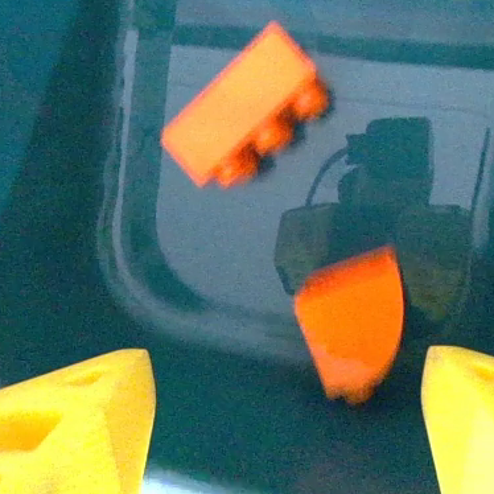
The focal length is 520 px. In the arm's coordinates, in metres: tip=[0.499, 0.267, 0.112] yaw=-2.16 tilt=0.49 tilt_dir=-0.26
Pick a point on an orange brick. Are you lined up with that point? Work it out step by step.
Orange brick: pixel (350, 320)
Where the gripper would land: (320, 300)
Error right in the picture: about 0.008 m
Error up in the picture: about -0.005 m
Picture right, in the arm's axes = (cos(yaw), sin(yaw)) = (cos(-2.16), sin(-2.16)) = (-0.556, -0.831)
Picture up, in the arm's axes = (-sin(yaw), cos(yaw)) = (0.831, -0.556)
Move = error right * picture right + error up * picture up = 0.008 * (-0.556, -0.831) + (-0.005) * (0.831, -0.556) = (-0.009, -0.004) m
Target = tip + move = (0.499, 0.267) + (-0.009, -0.004) = (0.490, 0.263) m
Distance to move = sqrt((-0.009)^2 + (-0.004)^2) = 0.010 m
Lined up (within 0.02 m)? 0.010 < 0.02, so yes
